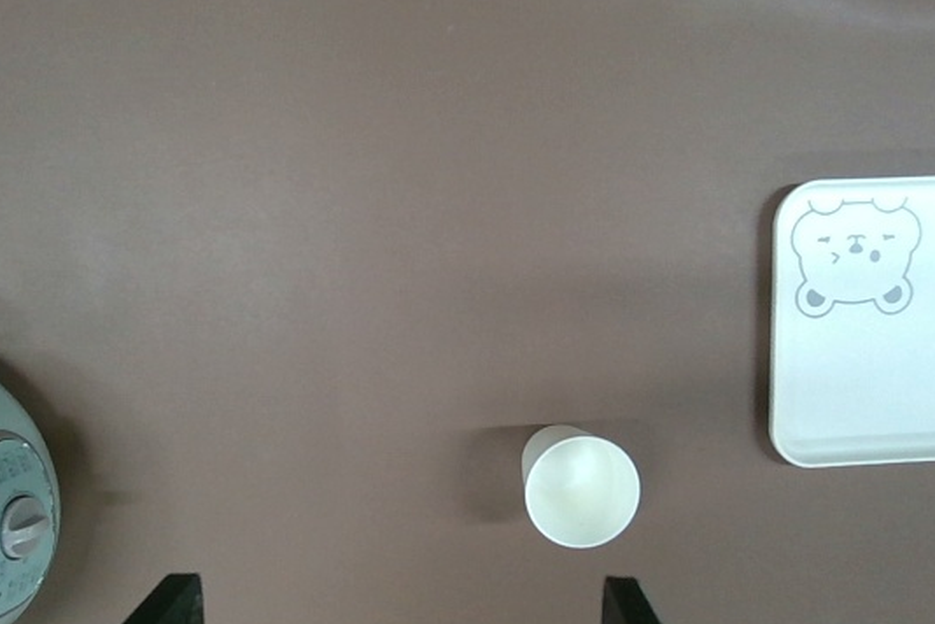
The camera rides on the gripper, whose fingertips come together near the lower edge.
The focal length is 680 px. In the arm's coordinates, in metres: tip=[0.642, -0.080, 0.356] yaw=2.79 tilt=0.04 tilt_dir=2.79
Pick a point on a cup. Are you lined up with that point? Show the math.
Cup: at (582, 479)
Going straight down, the gripper lands at: (415, 396)
Gap right in the picture ≈ 0.114 m
Gap up in the picture ≈ -0.050 m
Picture right, in the arm's axes = (cos(yaw), sin(yaw)) = (cos(2.79), sin(2.79)) = (-0.939, 0.344)
Picture up, in the arm's axes = (-sin(yaw), cos(yaw)) = (-0.344, -0.939)
Move = gap right × picture right + gap up × picture up = 0.114 × (-0.939, 0.344) + (-0.050) × (-0.344, -0.939) = (-0.090, 0.086) m
New position = tip + move = (0.642, -0.080) + (-0.090, 0.086) = (0.552, 0.006) m
Length of the move = √((-0.090)² + 0.086²) = 0.124 m
Lined up (within 0.02 m)? 0.124 ≥ 0.02, so no
